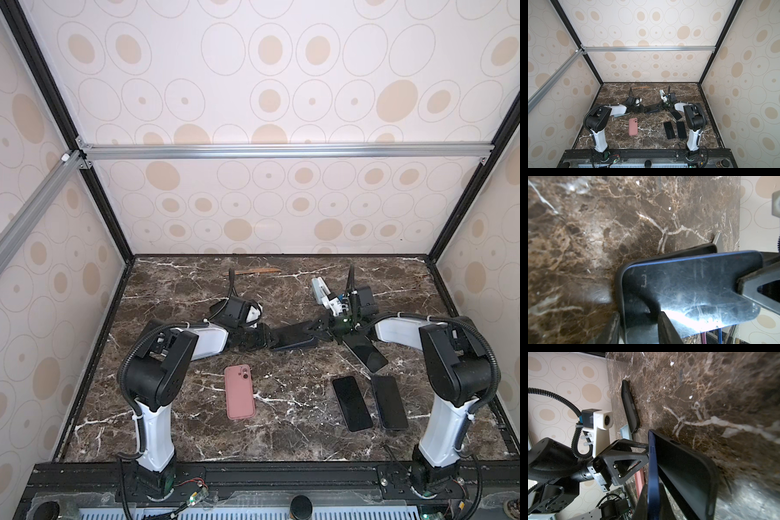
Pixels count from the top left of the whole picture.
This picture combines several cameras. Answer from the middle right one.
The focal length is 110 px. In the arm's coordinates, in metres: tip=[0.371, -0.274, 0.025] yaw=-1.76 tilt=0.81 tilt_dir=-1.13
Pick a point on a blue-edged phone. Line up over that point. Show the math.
Blue-edged phone: at (695, 289)
Where the gripper would land: (637, 318)
Error right in the image ≈ 0.045 m
Error up in the image ≈ 0.021 m
Image right, in the arm's axes = (cos(yaw), sin(yaw)) = (cos(-1.76), sin(-1.76)) = (-0.188, -0.982)
Image up, in the arm's axes = (-sin(yaw), cos(yaw)) = (0.982, -0.188)
Move = error right × image right + error up × image up = 0.045 × (-0.188, -0.982) + 0.021 × (0.982, -0.188) = (0.012, -0.048) m
Goal = tip + move = (0.371, -0.274) + (0.012, -0.048) = (0.383, -0.322) m
Distance to move = √(0.012² + (-0.048)²) = 0.049 m
Lined up before the move (within 0.02 m)? 0.049 ≥ 0.02, so no
